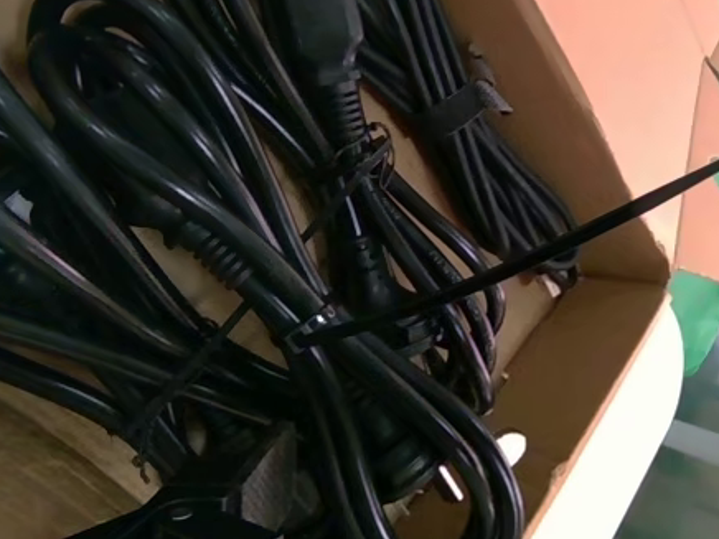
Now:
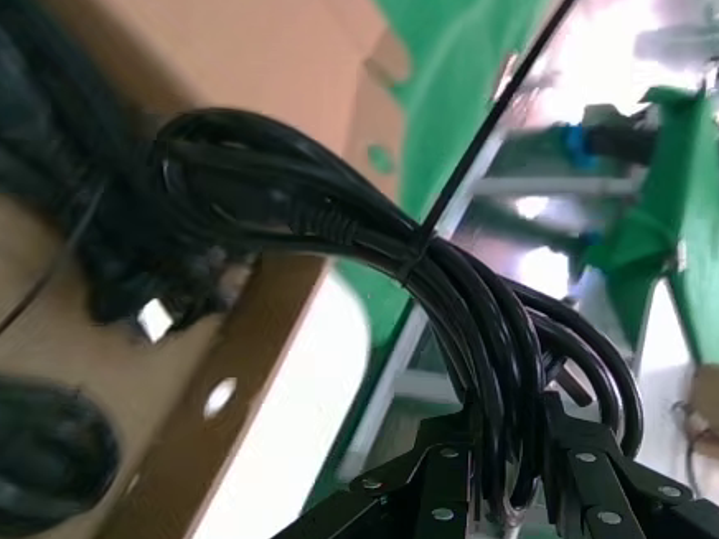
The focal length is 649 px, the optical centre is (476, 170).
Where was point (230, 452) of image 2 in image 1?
[539, 517]
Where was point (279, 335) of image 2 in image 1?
[602, 357]
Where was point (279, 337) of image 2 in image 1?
[602, 359]
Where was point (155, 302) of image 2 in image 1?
hidden
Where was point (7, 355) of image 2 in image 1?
hidden
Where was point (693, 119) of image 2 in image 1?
out of view
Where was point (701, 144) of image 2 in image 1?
out of view
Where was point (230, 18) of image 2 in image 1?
out of view
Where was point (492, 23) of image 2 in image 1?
out of view
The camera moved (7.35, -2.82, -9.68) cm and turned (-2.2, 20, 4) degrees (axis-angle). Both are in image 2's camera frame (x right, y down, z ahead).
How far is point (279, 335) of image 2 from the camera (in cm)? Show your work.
Same point in image 1: (602, 357)
Lens distortion: small
Without the rotation = (602, 357) rotated by (2.2, -20, -4) degrees = (385, 327)
Disparity in x = 385 - 279 = 106 px
Pixels from centre = 385 - 476 = -91 px
Depth = (focal length * move right - pixels from centre * move ahead) / disparity = (649 * 7.35 - (-91) * (-9.68)) / 106 = (4770.15 - 880.88) / 106 = 3889.27 / 106 = 36.7 cm
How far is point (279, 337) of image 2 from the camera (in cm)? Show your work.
Same point in image 1: (602, 359)
Lens distortion: small
Without the rotation = (602, 359) rotated by (2.2, -20, -4) degrees = (385, 329)
Disparity in x = 385 - 279 = 106 px
Pixels from centre = 385 - 476 = -91 px
Depth = (focal length * move right - pixels from centre * move ahead) / disparity = (649 * 7.35 - (-91) * (-9.68)) / 106 = (4770.15 - 880.88) / 106 = 3889.27 / 106 = 36.7 cm
